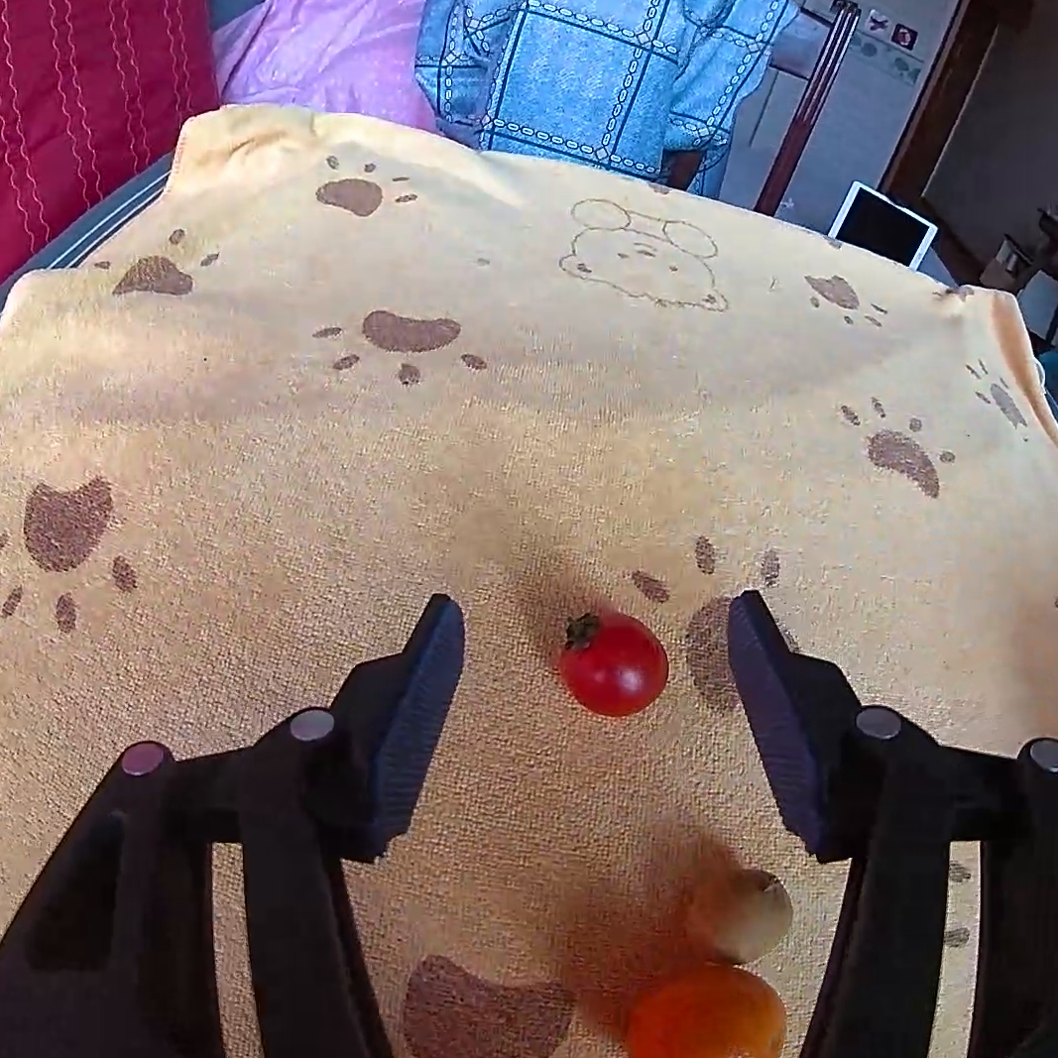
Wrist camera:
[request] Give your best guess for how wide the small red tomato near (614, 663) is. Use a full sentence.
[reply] For the small red tomato near (614, 663), the width is 0.031 m.
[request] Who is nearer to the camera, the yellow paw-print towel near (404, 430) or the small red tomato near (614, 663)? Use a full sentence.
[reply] Of the yellow paw-print towel near (404, 430) and the small red tomato near (614, 663), the lower depth value goes to the small red tomato.
